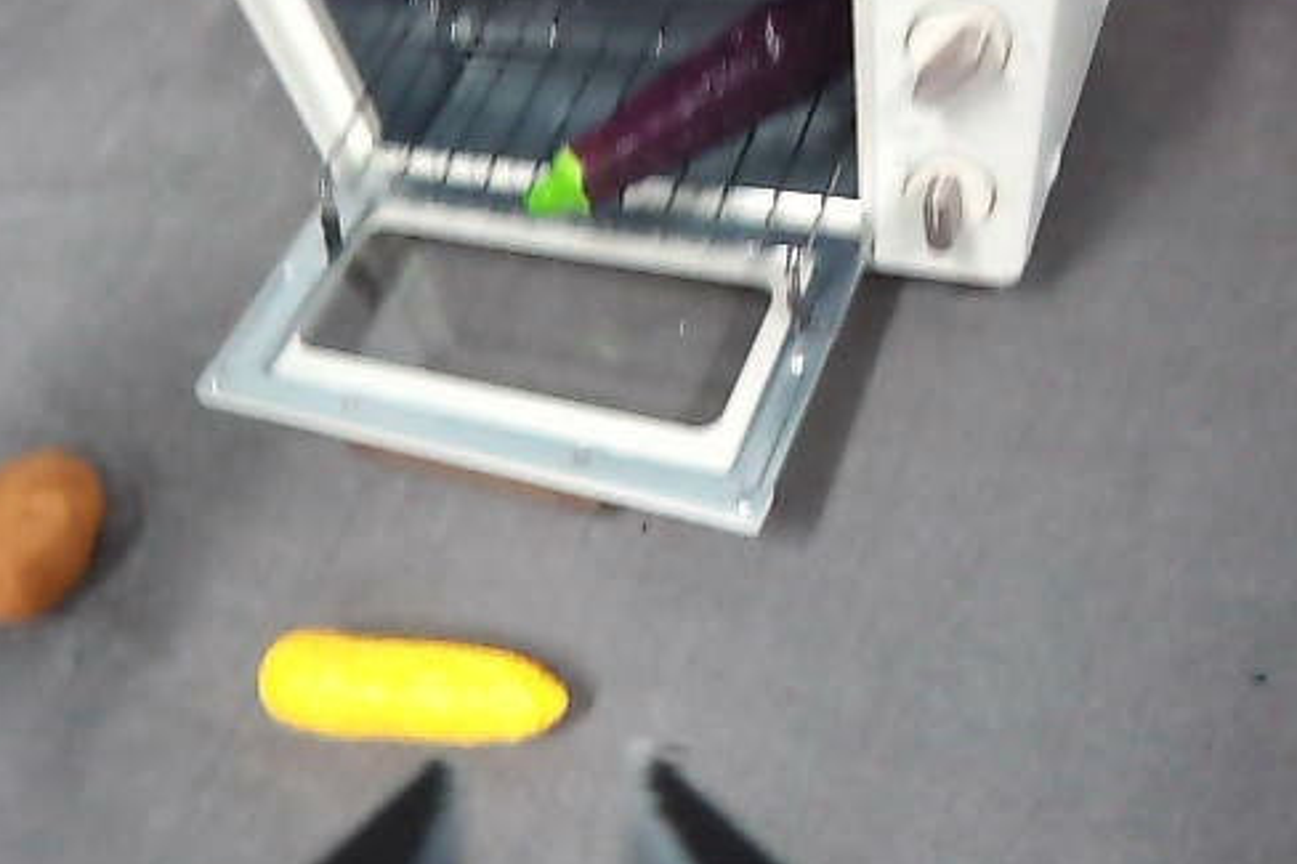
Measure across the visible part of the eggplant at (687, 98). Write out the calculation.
Actual span ≈ 3.6 cm
Opposite edges: (671, 68), (713, 145)
Span in pixels = √((713 − 671)² + (145 − 68)²) = 88 px
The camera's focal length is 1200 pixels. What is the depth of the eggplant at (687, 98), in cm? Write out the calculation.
Depth = focal length × actual span / span in pixels = 1200 × 3.6 / 88 = 49.1 cm
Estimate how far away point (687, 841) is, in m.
0.108
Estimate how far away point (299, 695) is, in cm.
50.1
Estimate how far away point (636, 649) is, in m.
0.515
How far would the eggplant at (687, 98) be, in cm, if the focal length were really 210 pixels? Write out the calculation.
Depth = focal length × actual span / span in pixels = 210 × 3.6 / 88 = 8.6 cm
